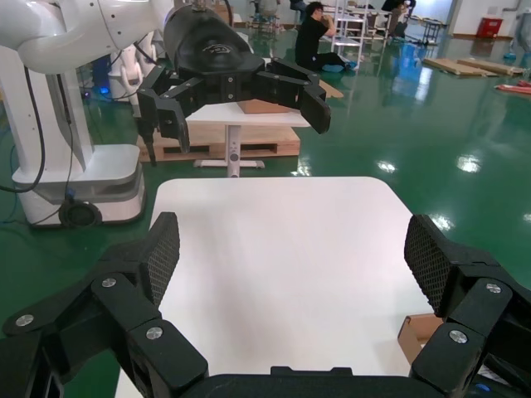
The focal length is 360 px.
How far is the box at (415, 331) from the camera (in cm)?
53.2
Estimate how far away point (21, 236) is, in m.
1.866
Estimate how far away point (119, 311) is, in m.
0.089
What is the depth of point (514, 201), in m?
2.324
